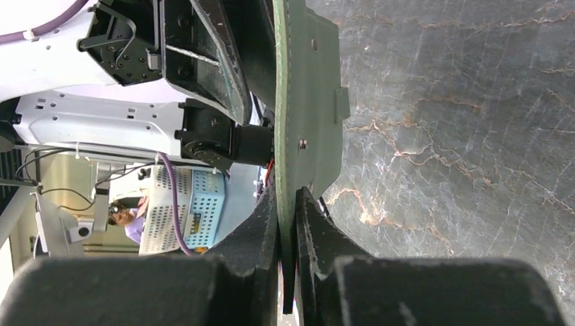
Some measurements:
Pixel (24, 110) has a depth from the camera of 418 millimetres.
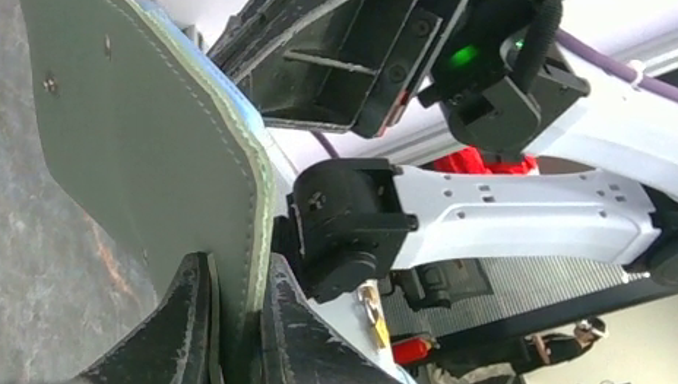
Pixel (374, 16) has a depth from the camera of 224 millimetres.
